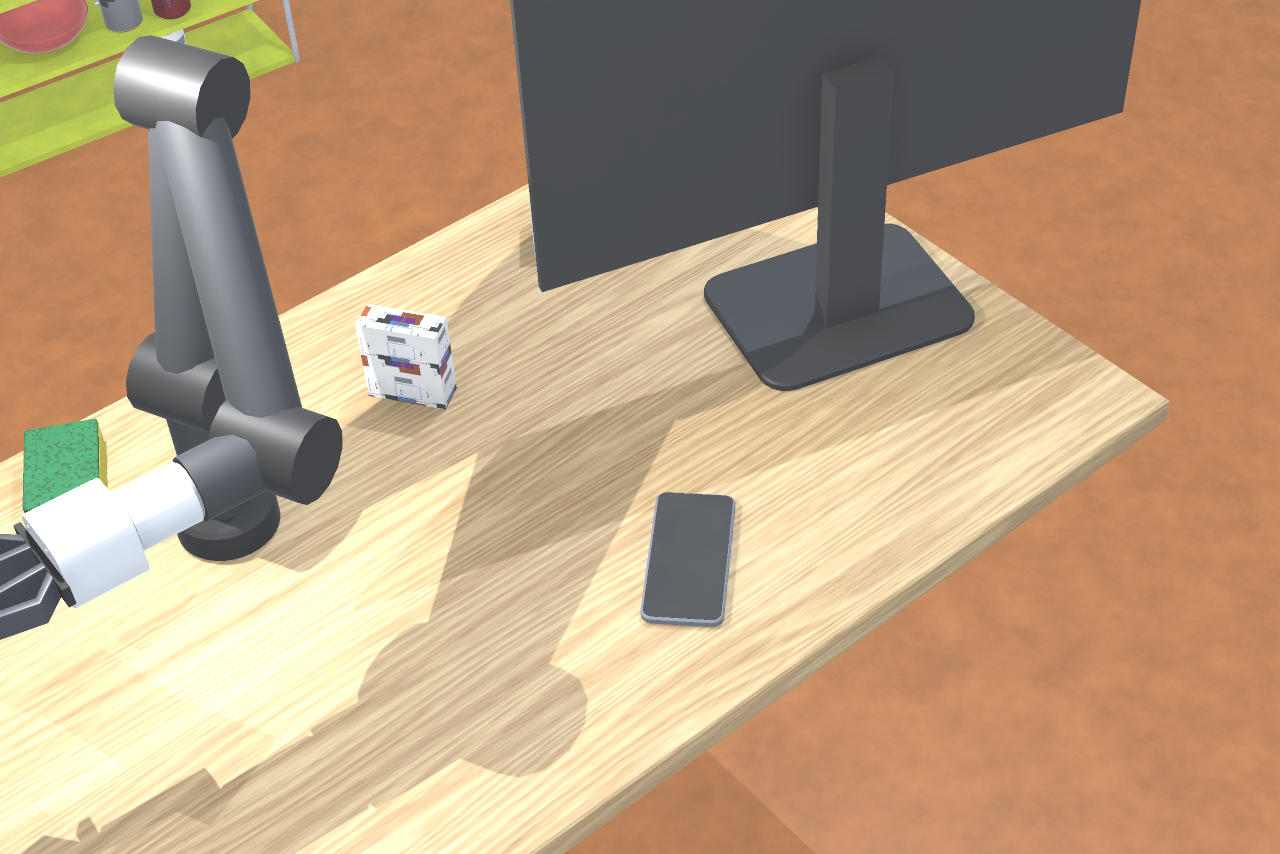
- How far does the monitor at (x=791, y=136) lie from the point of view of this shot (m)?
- about 1.69m
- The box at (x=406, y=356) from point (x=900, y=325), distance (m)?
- about 0.46m
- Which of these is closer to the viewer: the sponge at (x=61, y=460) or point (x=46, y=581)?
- point (x=46, y=581)
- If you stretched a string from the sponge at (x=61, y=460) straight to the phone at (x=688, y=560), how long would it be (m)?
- about 0.56m
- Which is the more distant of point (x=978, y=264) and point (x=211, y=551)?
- point (x=978, y=264)
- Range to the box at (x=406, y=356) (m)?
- about 1.75m
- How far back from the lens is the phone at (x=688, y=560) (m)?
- about 1.64m
